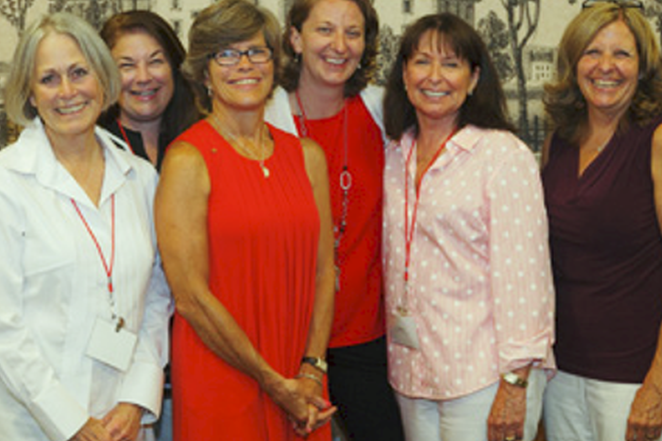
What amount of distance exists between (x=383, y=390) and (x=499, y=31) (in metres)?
1.62

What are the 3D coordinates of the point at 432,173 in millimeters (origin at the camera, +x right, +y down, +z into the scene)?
(290, -135, 2580)

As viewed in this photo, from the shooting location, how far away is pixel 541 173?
2852 millimetres

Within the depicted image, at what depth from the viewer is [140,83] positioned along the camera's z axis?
9.45 ft

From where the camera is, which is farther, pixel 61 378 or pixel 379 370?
pixel 379 370

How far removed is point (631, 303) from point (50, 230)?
1580mm

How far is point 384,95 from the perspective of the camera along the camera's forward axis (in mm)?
2872

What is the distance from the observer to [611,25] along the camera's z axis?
260cm

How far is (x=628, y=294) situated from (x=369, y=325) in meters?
0.78

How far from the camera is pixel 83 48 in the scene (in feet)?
7.56

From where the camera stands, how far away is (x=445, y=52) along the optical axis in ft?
8.54

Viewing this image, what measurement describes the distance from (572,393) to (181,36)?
2069mm

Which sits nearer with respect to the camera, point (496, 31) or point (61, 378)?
point (61, 378)

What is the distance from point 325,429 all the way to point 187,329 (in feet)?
1.71

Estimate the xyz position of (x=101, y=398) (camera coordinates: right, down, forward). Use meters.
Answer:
(-0.57, 0.44, 2.26)

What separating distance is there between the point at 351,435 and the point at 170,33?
56.8 inches

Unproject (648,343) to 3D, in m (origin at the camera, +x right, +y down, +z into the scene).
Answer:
(0.90, 0.35, 2.56)

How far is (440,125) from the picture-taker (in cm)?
266

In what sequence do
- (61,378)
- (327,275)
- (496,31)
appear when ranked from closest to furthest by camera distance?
(61,378) < (327,275) < (496,31)

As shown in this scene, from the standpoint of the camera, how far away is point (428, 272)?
8.39 ft

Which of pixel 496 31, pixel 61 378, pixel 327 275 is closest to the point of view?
pixel 61 378

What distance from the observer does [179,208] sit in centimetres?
234
